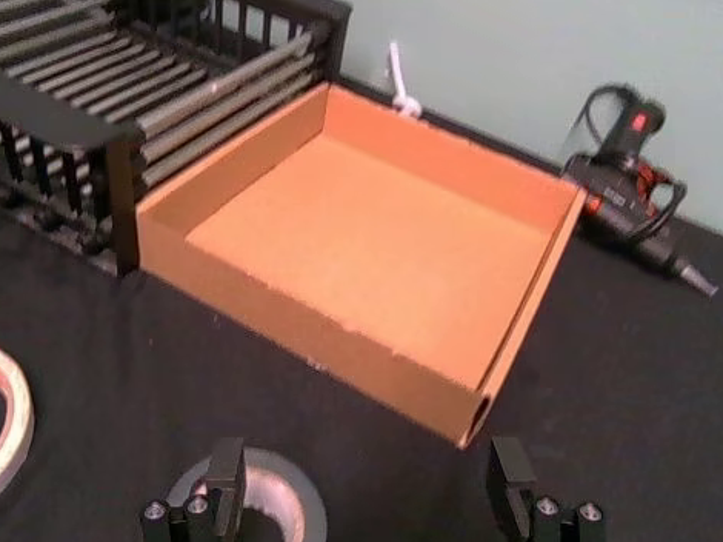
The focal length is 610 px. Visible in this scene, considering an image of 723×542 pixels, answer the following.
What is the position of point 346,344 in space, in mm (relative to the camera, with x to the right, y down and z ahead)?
(-7, 34, 280)

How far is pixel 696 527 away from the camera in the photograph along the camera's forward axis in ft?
0.89

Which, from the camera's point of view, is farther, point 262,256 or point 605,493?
point 262,256

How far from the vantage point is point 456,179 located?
43.6 cm

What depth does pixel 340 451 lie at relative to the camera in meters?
0.27

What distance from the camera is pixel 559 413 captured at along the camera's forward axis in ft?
1.01

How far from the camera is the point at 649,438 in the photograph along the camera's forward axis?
1.003 feet

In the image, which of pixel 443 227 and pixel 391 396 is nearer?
pixel 391 396

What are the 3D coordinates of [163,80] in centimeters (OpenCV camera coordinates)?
(-15.4, -14.8, 46.8)

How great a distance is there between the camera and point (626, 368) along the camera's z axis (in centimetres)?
34.0

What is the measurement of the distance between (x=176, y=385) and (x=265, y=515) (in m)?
0.07

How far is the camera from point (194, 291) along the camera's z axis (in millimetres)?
319

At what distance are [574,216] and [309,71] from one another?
210mm

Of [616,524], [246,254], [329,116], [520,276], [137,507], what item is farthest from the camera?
[329,116]

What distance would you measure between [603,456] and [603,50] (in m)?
0.31

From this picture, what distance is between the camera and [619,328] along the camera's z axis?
365mm

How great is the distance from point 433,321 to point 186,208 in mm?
152

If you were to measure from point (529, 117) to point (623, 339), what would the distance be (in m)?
0.22

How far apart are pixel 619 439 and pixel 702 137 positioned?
26.9 centimetres

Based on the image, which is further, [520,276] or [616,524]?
[520,276]

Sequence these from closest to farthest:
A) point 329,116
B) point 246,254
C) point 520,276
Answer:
point 246,254 < point 520,276 < point 329,116

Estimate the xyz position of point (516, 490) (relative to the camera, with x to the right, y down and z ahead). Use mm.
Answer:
(42, 59, 164)

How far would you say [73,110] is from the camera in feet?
0.90
